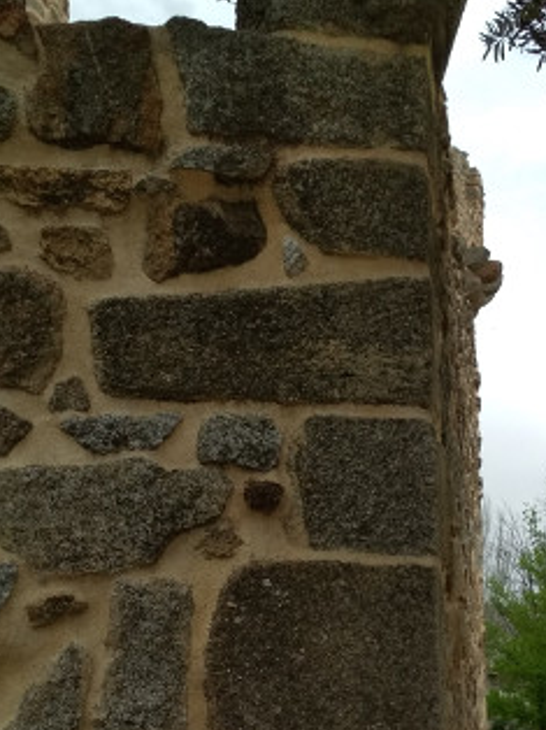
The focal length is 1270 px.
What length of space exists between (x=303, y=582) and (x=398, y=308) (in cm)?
62

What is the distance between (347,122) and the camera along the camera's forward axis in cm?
280

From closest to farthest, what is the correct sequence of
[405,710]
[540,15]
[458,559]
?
[405,710] < [458,559] < [540,15]

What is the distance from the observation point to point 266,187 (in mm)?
2761

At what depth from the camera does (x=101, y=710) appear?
245 centimetres

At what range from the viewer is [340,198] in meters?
2.76

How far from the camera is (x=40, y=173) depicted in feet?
8.91

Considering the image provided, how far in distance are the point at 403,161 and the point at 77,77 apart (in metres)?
0.70

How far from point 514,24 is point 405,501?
496 cm

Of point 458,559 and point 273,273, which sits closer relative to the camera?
point 273,273

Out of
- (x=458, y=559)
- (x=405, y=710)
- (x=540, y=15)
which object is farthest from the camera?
(x=540, y=15)

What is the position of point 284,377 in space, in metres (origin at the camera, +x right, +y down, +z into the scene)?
(0.02, 0.03, 2.65)

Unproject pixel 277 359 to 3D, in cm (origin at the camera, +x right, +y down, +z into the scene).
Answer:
(1, -1, 266)

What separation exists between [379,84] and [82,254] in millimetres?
744

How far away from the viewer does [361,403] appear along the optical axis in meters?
2.65

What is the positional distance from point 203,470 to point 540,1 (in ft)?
16.6

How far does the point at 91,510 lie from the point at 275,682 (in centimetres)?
50

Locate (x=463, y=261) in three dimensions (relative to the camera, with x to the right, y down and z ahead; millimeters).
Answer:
(920, -496, 6187)

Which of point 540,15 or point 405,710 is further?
point 540,15

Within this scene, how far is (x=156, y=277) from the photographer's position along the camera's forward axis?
2690 millimetres

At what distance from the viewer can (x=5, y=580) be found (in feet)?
8.21

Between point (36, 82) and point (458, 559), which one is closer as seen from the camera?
point (36, 82)

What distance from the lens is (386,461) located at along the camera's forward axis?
8.63ft
